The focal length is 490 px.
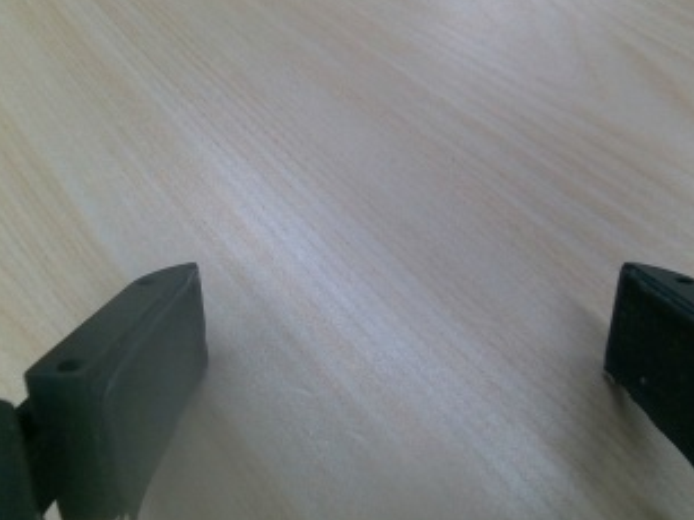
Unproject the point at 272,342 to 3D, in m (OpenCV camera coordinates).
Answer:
(-0.018, 0.020, 0.118)

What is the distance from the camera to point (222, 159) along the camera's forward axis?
14.7 cm

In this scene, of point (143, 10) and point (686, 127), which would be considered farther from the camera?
point (143, 10)

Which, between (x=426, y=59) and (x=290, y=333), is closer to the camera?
(x=290, y=333)

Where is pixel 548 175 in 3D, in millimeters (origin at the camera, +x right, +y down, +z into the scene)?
(57, -24, 138)

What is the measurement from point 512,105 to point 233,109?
8.8cm

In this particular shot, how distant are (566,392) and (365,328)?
0.155ft

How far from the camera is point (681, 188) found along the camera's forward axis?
0.436 feet

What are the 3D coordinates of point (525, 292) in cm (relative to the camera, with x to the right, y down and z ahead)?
(4.4, 0.8, 12.0)

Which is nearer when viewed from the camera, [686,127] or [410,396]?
[410,396]

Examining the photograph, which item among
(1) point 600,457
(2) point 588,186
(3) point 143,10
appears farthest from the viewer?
(3) point 143,10

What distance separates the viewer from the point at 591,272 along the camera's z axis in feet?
0.399

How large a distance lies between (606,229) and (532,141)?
0.035 metres

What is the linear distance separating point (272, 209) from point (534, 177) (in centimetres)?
7.5

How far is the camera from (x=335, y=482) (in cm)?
10.2

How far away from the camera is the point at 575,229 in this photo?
12.8 cm

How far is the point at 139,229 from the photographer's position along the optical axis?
137 millimetres

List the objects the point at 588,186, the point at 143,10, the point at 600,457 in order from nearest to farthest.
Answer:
1. the point at 600,457
2. the point at 588,186
3. the point at 143,10

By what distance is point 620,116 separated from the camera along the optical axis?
14.7cm

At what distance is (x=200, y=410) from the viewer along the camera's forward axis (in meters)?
0.111

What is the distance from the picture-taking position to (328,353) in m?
0.116

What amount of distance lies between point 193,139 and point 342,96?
0.049m

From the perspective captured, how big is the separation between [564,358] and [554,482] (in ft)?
0.089
